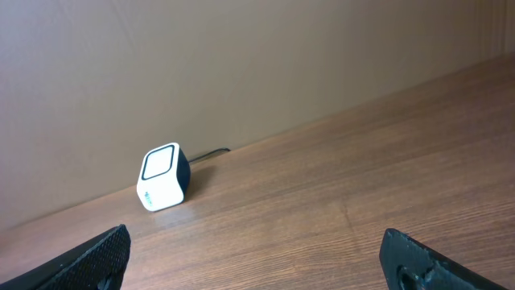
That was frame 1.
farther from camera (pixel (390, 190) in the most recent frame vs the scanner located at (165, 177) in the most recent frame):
the scanner located at (165, 177) in the most recent frame
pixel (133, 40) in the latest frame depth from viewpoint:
527 mm
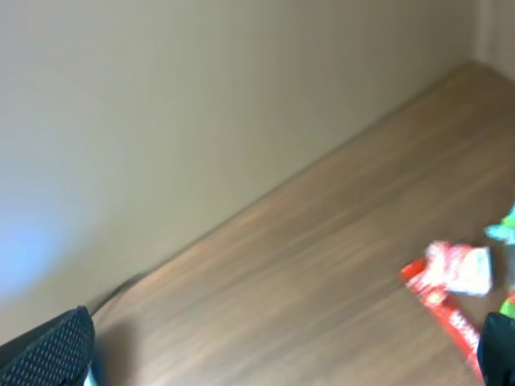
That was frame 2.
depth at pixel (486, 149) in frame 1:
339 mm
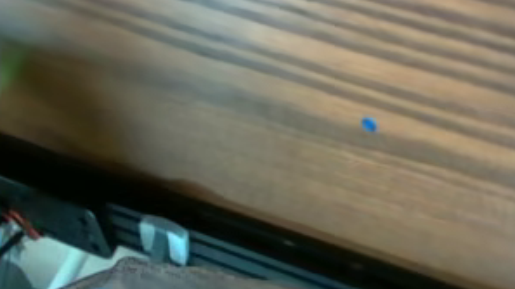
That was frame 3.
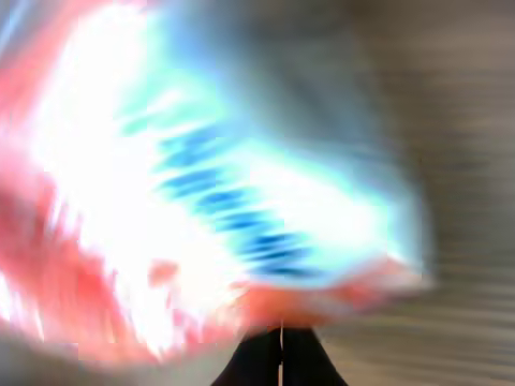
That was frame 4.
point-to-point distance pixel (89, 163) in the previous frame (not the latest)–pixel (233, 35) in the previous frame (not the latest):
156 mm
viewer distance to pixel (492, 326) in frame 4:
83 mm
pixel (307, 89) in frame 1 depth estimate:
580 mm
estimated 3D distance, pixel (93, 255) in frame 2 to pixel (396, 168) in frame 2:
464 mm
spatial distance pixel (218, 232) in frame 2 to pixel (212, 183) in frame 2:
113 mm
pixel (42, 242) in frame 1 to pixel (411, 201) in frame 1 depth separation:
282 mm
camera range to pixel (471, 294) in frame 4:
79 mm
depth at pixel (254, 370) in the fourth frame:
60 mm
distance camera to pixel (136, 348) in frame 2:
616 mm
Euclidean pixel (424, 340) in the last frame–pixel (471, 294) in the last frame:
23 mm
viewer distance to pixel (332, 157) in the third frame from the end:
660 mm
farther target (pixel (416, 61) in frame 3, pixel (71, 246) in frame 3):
pixel (71, 246) in frame 3
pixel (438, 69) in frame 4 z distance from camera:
54 mm
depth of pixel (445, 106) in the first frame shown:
464 mm
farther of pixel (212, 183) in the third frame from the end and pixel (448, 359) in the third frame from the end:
pixel (212, 183) in the third frame from the end
